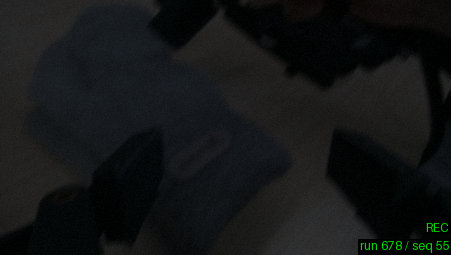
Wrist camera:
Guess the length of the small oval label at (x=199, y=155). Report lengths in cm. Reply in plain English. It's about 3.6 centimeters long.
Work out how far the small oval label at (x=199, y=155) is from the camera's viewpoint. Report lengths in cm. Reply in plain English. Approximately 11.8 centimeters.
